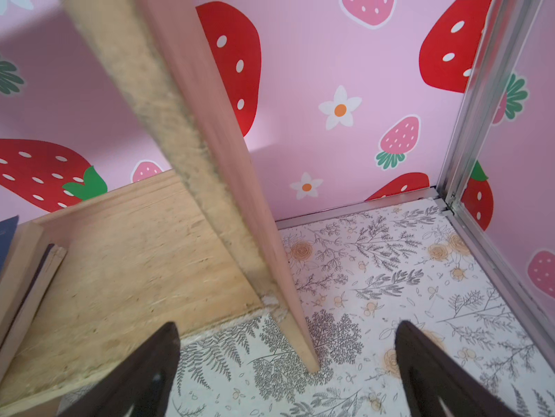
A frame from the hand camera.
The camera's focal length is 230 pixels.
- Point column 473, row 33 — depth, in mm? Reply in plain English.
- Seen from the camera, point column 473, row 33 lies at a depth of 300 mm.
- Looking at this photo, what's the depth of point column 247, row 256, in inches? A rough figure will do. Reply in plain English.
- Measured from the camera, point column 247, row 256 is 5 in away.
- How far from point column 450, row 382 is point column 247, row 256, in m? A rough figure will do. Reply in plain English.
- The segment joining point column 247, row 256 and point column 450, row 382 has a length of 0.09 m.
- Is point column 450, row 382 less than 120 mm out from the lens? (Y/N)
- Y.
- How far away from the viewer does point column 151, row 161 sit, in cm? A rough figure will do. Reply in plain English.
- In this image, the depth of point column 151, row 161 is roughly 41 cm.
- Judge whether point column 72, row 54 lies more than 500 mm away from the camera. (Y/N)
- N.
